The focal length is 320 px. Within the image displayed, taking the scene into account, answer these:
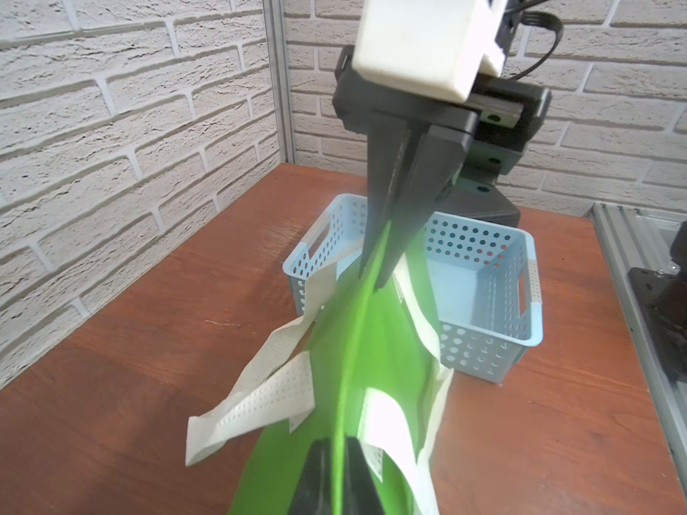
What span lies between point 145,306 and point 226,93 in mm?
424

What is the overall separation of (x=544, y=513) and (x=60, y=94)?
0.675 metres

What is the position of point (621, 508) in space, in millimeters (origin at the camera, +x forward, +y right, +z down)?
(283, 252, 213)

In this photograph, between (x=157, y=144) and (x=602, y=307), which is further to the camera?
(x=157, y=144)

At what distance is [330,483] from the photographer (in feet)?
0.229

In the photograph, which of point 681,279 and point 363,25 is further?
point 681,279

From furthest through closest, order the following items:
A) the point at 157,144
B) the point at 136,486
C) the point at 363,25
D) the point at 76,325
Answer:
the point at 157,144
the point at 76,325
the point at 136,486
the point at 363,25

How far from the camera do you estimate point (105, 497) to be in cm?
28.4

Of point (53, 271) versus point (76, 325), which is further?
point (76, 325)

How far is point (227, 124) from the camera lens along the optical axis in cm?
66.9

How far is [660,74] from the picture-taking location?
55.9 cm

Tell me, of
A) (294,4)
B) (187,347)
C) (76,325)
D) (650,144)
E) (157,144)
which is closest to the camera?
(187,347)

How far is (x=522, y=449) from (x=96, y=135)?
63.7 centimetres

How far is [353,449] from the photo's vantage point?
84mm

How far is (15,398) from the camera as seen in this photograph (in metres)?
0.359

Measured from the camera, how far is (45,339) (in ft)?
1.396

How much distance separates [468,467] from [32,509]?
0.414m

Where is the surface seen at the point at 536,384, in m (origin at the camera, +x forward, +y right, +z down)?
(0.376, 0.228, 0.142)

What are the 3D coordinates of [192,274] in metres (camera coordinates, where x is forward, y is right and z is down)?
(0.521, -0.251, 0.028)

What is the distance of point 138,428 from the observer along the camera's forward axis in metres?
0.332

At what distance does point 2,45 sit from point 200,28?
0.987ft

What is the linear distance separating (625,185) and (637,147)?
71mm

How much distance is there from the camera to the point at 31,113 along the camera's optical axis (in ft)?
1.203
